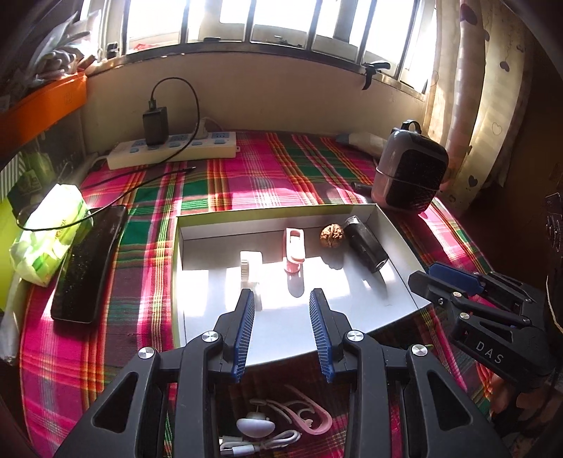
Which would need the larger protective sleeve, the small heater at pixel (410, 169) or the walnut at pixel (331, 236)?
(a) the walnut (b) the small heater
(b) the small heater
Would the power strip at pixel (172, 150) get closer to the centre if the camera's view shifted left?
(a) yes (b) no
(a) yes
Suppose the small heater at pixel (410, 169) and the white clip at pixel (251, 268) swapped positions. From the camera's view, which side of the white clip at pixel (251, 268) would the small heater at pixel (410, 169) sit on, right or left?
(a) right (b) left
(b) left
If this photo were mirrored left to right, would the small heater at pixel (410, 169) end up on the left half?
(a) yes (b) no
(a) yes
